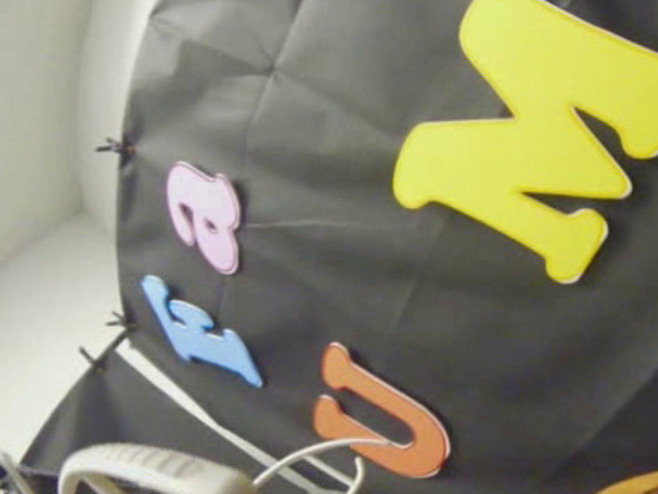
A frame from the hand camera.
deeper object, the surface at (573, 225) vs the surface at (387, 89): The surface at (387, 89).
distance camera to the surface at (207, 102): 33.5 in.
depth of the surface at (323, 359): 32.5 in.
